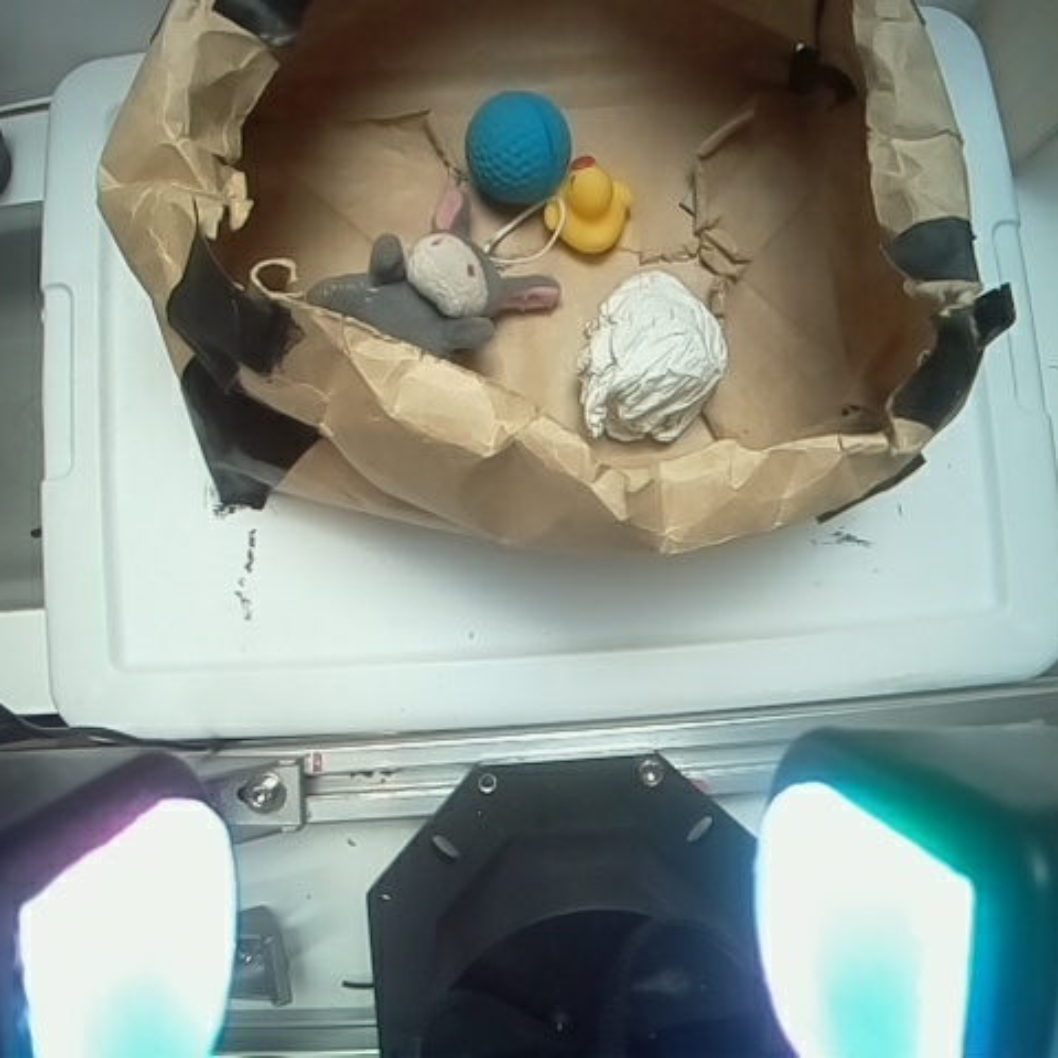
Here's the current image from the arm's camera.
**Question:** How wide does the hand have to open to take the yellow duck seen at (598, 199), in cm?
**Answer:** That'd be about 2.9 cm.

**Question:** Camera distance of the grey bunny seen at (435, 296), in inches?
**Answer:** Close to 9.9 in.

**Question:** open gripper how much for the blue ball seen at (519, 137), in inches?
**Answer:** roughly 1.5 in

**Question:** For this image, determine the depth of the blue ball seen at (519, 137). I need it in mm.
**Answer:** About 261 mm.

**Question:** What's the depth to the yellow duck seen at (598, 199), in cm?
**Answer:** I'd estimate 27.3 cm.

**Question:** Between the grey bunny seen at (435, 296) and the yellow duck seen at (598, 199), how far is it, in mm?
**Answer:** 79 mm or so.

